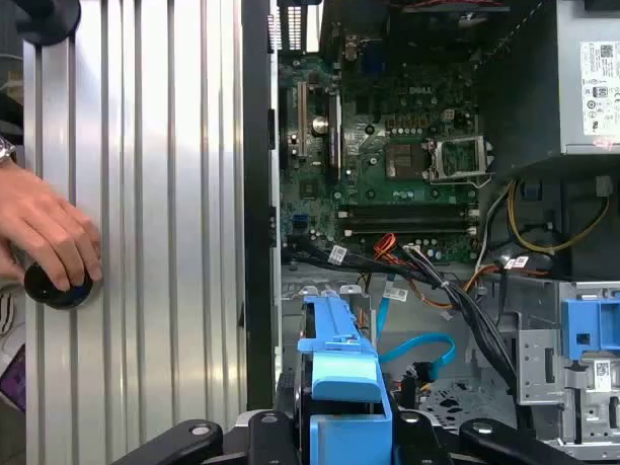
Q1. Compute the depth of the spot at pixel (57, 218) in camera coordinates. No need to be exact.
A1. 42 centimetres

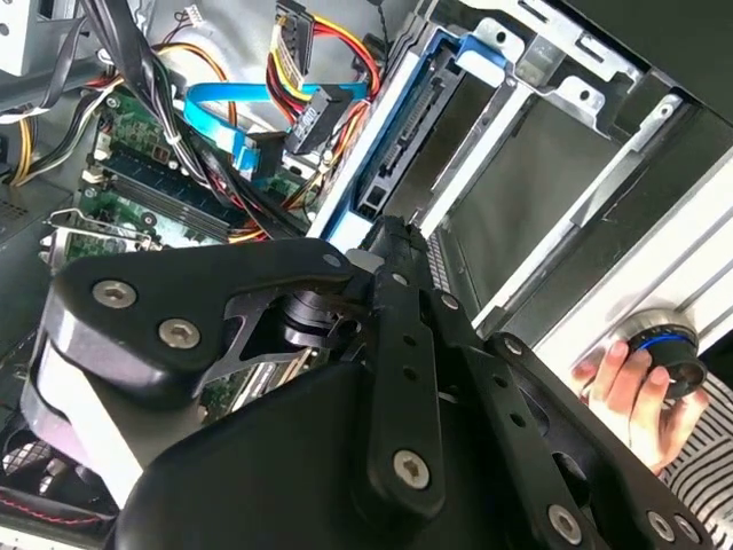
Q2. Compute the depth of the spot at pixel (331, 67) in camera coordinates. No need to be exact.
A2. 30 centimetres

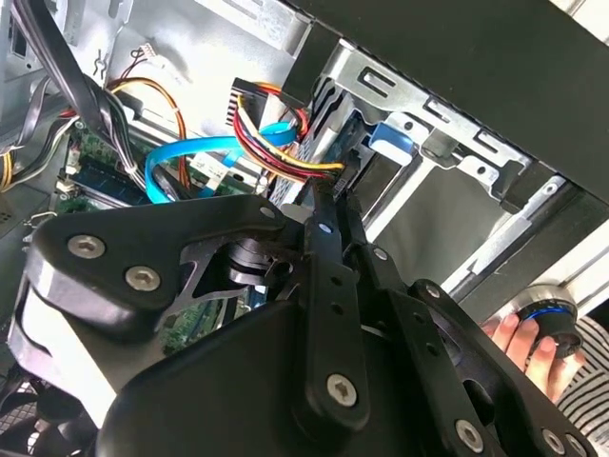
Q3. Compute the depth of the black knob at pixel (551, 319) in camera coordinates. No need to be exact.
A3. 37 centimetres

